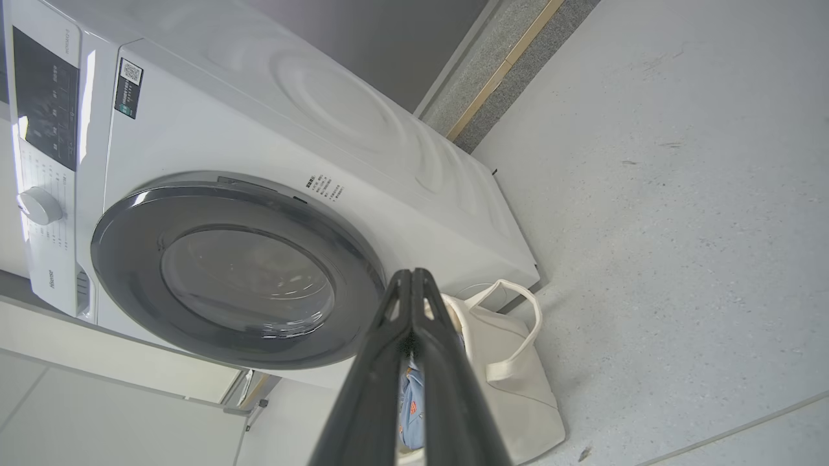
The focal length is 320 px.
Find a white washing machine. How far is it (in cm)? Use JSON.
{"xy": [237, 186], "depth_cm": 41.0}
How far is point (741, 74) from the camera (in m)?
0.487
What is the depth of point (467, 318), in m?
0.466
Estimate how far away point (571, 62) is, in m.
0.872
